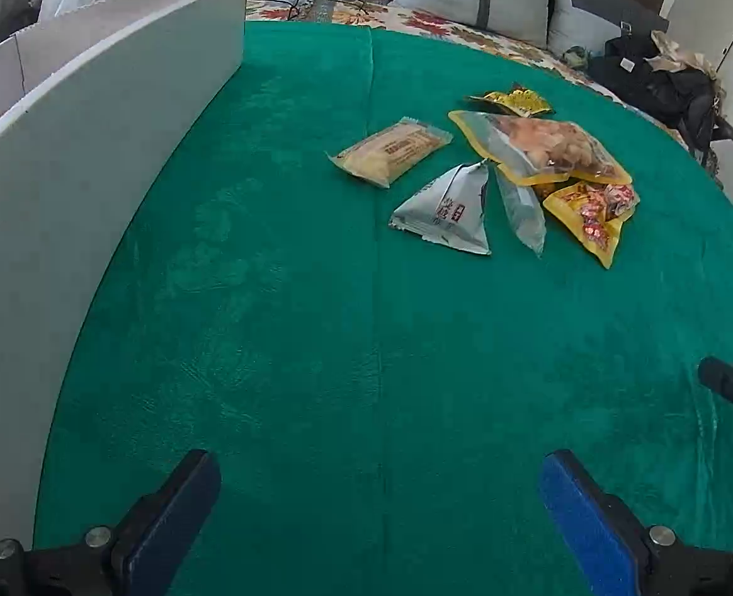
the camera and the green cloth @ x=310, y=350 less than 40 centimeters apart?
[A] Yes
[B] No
A

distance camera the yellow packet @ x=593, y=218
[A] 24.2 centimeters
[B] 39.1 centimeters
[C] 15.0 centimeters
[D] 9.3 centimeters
A

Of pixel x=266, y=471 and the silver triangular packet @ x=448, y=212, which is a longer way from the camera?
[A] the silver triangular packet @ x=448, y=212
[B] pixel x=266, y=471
A

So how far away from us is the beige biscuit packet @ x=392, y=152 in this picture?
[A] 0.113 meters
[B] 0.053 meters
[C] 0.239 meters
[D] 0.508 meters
C

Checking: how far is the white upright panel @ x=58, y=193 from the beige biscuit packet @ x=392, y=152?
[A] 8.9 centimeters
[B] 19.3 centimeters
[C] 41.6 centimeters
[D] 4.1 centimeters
B

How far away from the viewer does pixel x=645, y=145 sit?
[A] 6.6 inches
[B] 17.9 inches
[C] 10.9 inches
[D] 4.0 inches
B

